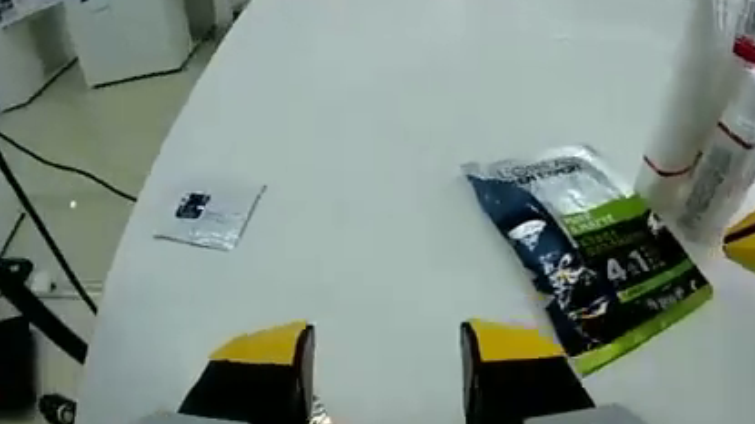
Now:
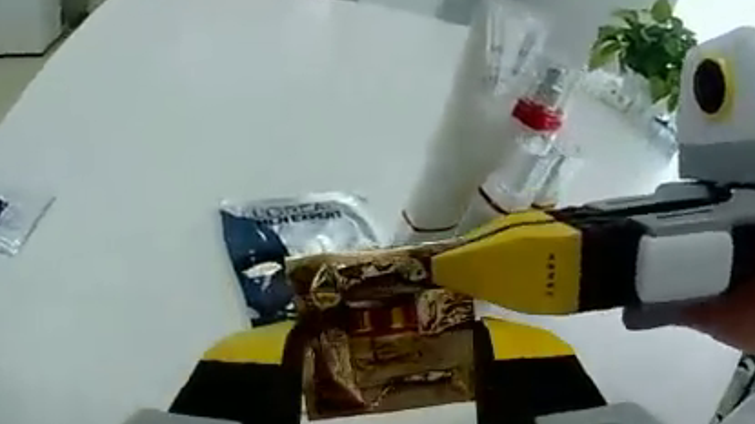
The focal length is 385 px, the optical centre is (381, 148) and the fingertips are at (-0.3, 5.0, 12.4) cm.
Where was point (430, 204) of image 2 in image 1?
[674, 146]
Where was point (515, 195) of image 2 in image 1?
[753, 125]
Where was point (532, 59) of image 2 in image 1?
out of view
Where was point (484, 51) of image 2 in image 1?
out of view
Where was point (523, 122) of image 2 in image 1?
[742, 58]
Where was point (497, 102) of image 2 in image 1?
[725, 37]
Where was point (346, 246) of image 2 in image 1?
[597, 198]
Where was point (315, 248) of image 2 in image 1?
[569, 203]
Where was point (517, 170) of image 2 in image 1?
[750, 102]
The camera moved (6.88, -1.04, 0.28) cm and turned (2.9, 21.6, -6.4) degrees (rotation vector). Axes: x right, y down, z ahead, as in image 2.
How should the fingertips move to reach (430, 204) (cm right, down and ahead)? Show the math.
Match in image 1: (674, 146)
Lens distortion: too large to triangulate
Depth ≈ 24.1 cm
Right of the camera = (x - centre x) · depth / focal length = (430 - 381) · 24.1 / 385 = 3.1 cm
Down from the camera = (y - centre y) · depth / focal length = (204 - 148) · 24.1 / 385 = 3.5 cm
Offset = (right, down, depth) - fingertips = (3.1, 3.5, 24.1) - (-0.3, 5.0, 12.4) = (3.4, -1.5, 11.7) cm
Between the fingers? no
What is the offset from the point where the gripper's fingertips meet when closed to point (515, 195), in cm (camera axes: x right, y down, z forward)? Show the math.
Match in image 1: (753, 125)
Lens distortion: too large to triangulate
Depth ≈ 20.3 cm
Right of the camera ≈ 7.4 cm
Down from the camera ≈ 2.6 cm
Offset = (right, down, depth) - fingertips = (7.4, 2.6, 20.3) - (-0.3, 5.0, 12.4) = (7.7, -2.4, 7.9) cm
Between the fingers? no
